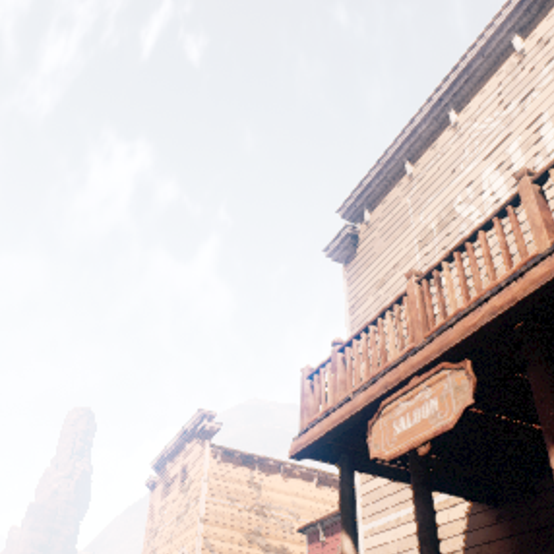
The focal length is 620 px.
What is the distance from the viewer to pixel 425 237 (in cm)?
1389

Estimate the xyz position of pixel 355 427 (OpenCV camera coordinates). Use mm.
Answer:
(930, 1899, 8848)

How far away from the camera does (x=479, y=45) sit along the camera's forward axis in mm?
12963

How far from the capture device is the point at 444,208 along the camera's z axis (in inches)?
529

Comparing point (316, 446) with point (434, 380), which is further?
point (316, 446)

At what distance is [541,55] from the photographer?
459 inches

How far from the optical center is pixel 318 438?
870 cm

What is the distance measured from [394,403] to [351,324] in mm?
8864

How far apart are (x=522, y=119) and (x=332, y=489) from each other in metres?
21.8

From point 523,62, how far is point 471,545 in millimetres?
8292

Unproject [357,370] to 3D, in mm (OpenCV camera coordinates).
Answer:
(941, 1135, 8540)

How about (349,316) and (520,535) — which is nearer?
(520,535)

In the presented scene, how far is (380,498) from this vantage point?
43.5ft

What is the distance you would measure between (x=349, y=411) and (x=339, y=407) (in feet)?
0.96

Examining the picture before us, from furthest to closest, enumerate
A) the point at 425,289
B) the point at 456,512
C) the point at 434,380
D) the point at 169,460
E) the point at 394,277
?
the point at 169,460 → the point at 394,277 → the point at 456,512 → the point at 425,289 → the point at 434,380

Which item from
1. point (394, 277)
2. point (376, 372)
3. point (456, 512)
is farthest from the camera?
point (394, 277)

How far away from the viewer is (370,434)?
7.53 m

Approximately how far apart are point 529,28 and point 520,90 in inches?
49.9

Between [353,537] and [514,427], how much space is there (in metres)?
2.42

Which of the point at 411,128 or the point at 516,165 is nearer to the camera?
the point at 516,165

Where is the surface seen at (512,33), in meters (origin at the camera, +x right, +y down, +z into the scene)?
(4.41, -4.77, 12.40)

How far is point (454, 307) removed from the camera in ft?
22.8

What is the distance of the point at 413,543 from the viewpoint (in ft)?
39.5
